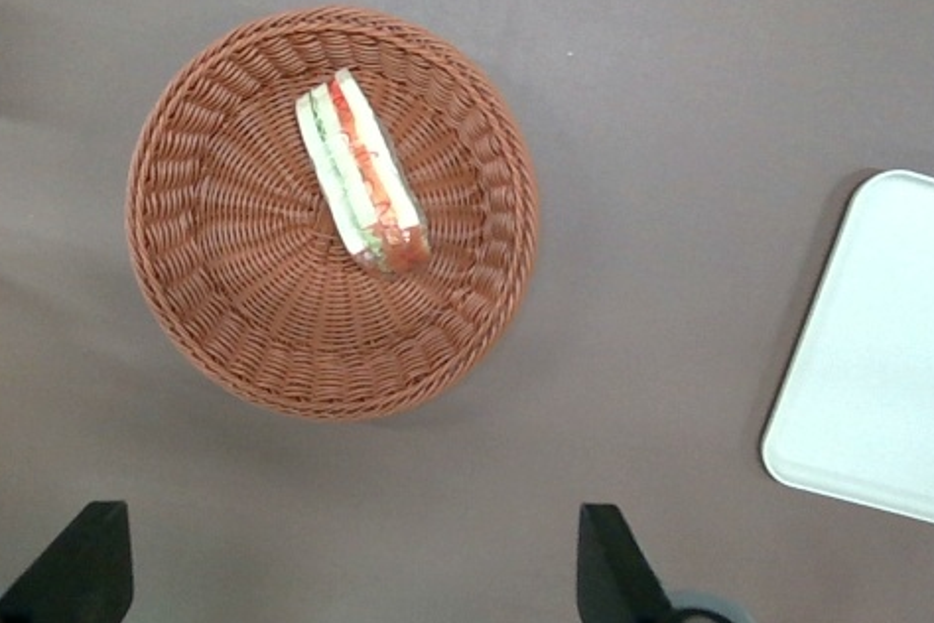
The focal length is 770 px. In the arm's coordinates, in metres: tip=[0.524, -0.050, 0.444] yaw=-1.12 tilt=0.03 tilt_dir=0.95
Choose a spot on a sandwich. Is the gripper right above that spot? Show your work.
Sandwich: at (359, 172)
Where the gripper would land: (406, 258)
Gap right in the image ≈ -0.028 m
Gap up in the image ≈ 0.069 m
Image right, in the arm's axes = (cos(yaw), sin(yaw)) = (cos(-1.12), sin(-1.12)) = (0.436, -0.900)
Image up, in the arm's axes = (-sin(yaw), cos(yaw)) = (0.900, 0.436)
Move = gap right × image right + gap up × image up = -0.028 × (0.436, -0.900) + 0.069 × (0.900, 0.436) = (0.050, 0.055) m
Target = tip + move = (0.524, -0.050) + (0.050, 0.055) = (0.574, 0.005) m
Length of the move = √(0.050² + 0.055²) = 0.074 m
Lined up (within 0.02 m)? 0.074 ≥ 0.02, so no
